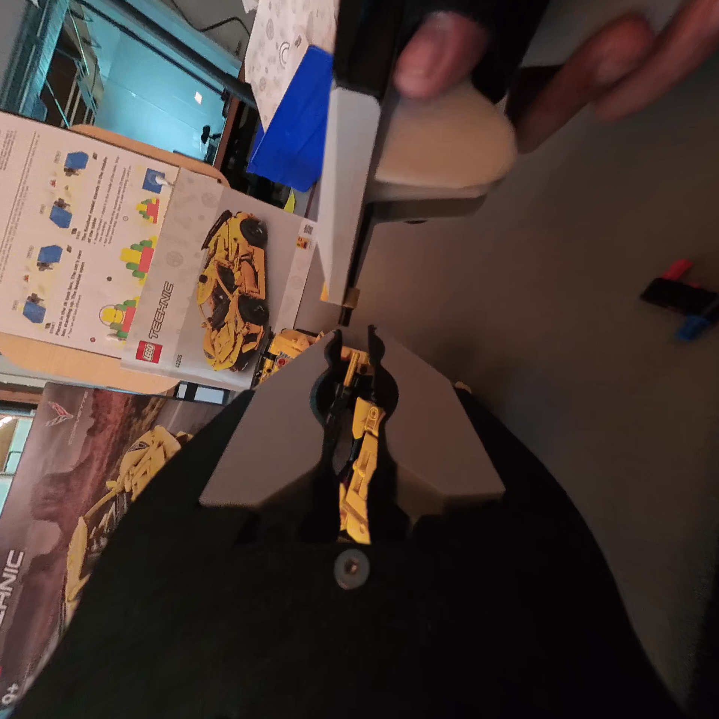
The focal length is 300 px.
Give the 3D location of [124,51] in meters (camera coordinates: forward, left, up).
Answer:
(3.299, 2.566, 3.372)

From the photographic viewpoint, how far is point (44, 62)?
2.824 m

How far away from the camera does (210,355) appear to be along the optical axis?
0.406m

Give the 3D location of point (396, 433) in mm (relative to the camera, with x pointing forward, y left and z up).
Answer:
(80, -10, -19)

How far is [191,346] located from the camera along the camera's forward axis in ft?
1.305

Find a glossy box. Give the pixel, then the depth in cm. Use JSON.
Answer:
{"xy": [58, 486], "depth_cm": 39.0}

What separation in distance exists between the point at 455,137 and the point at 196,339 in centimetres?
39.5

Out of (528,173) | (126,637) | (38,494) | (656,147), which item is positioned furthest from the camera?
(38,494)

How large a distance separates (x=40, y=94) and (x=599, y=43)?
5353 mm

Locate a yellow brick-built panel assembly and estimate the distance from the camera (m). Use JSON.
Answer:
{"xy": [365, 449], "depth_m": 0.166}

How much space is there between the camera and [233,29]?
336.6 centimetres

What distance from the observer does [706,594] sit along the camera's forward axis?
0.091 m

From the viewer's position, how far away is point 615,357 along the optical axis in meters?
0.123

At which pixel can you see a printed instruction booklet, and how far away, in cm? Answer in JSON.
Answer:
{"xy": [218, 288], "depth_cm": 40.8}

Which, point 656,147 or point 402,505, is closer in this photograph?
point 402,505

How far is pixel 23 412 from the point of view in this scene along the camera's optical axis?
1.141 metres

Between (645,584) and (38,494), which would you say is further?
(38,494)

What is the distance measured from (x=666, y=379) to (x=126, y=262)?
549 mm

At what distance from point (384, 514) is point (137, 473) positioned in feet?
1.458

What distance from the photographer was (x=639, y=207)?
127 mm

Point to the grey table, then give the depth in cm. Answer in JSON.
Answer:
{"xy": [545, 350], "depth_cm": 14.6}
